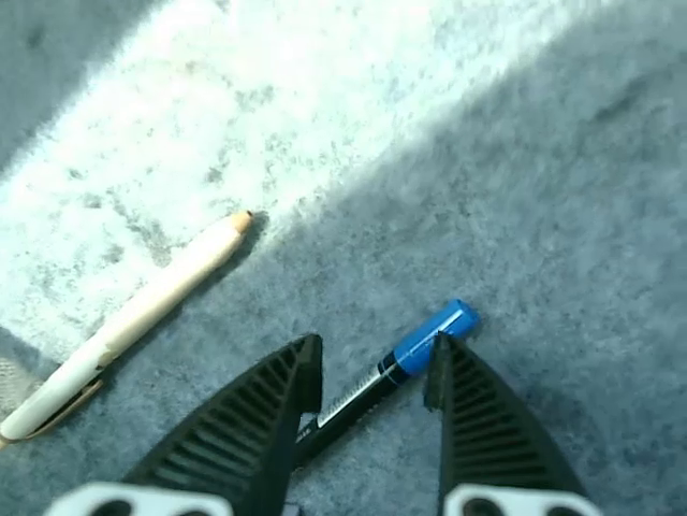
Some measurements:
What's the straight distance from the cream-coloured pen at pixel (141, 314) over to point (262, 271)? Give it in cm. 4.4
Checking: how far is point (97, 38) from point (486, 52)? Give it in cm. 11.4
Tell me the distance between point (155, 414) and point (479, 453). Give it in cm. 13.4
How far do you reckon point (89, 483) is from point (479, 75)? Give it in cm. 20.4
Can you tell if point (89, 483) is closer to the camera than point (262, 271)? No
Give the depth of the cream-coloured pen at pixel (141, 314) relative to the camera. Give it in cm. 16.0
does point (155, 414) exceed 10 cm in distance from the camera Yes
